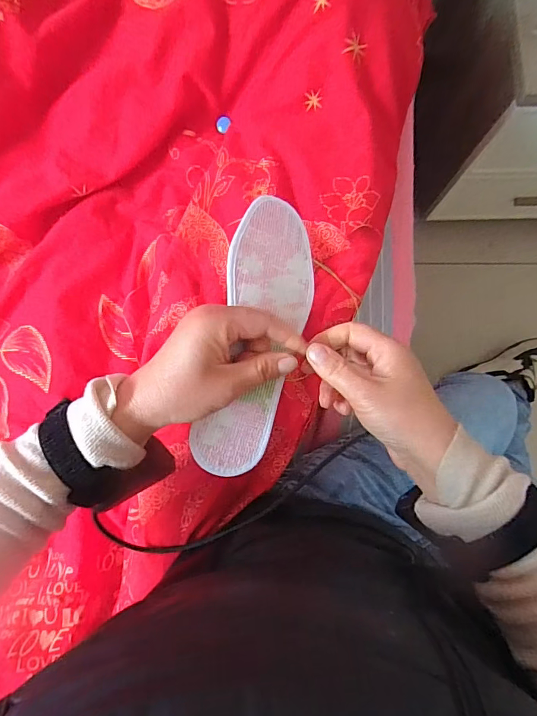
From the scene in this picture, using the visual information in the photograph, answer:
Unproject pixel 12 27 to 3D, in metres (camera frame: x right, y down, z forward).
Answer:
(-0.261, -0.338, 0.435)

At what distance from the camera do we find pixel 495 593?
27.8cm

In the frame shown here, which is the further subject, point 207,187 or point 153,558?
point 207,187

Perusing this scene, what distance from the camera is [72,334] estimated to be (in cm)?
47.3

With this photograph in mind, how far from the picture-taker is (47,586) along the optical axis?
1.482ft

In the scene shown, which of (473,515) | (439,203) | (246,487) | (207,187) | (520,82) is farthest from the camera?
(439,203)

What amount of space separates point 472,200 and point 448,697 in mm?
972

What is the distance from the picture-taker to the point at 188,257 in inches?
17.78

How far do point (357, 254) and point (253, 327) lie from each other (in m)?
0.215

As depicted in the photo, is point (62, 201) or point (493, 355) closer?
point (62, 201)

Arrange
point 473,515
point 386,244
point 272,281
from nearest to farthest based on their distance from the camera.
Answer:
point 473,515 → point 272,281 → point 386,244

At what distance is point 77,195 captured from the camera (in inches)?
19.31

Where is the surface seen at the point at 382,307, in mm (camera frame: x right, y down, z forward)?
(148, -66, 553)

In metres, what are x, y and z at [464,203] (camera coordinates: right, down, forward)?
(0.428, -0.336, 0.931)

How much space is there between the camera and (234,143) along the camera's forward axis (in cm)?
47.5

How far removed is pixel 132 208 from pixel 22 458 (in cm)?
33.9

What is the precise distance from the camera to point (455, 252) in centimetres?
107.1

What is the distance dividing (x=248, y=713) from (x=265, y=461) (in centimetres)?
30.0

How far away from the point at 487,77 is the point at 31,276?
81.7cm

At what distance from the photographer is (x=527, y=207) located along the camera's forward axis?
0.951 m

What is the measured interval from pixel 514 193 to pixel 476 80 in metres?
0.252

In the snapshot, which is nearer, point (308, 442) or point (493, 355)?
point (308, 442)

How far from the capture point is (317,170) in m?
0.464
